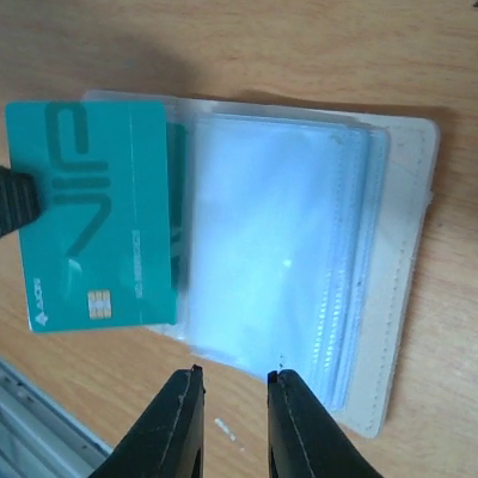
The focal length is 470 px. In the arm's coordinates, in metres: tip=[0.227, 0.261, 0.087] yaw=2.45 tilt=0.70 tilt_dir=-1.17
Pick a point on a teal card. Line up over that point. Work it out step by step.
Teal card: at (96, 253)
Where the gripper would land: (362, 308)
Error right in the image ≈ -0.089 m
Error up in the image ≈ 0.012 m
Image right, in the arm's axes = (cos(yaw), sin(yaw)) = (cos(2.45), sin(2.45)) = (-0.770, 0.638)
Image up, in the arm's axes = (-sin(yaw), cos(yaw)) = (-0.638, -0.770)
Move = error right × image right + error up × image up = -0.089 × (-0.770, 0.638) + 0.012 × (-0.638, -0.770) = (0.061, -0.066) m
New position = tip + move = (0.227, 0.261) + (0.061, -0.066) = (0.288, 0.195) m
Distance to move = √(0.061² + (-0.066)²) = 0.090 m
Lined up to begin with (within 0.02 m)? 0.090 ≥ 0.02, so no
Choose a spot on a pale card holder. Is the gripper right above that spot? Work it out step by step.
Pale card holder: at (353, 388)
Where the gripper would land: (362, 308)
Error right in the image ≈ -0.002 m
Error up in the image ≈ -0.029 m
Image right, in the arm's axes = (cos(yaw), sin(yaw)) = (cos(2.45), sin(2.45)) = (-0.770, 0.638)
Image up, in the arm's axes = (-sin(yaw), cos(yaw)) = (-0.638, -0.770)
Move = error right × image right + error up × image up = -0.002 × (-0.770, 0.638) + (-0.029) × (-0.638, -0.770) = (0.020, 0.021) m
New position = tip + move = (0.227, 0.261) + (0.020, 0.021) = (0.247, 0.282) m
Distance to move = √(0.020² + 0.021²) = 0.029 m
Lined up (within 0.02 m)? 0.029 ≥ 0.02, so no
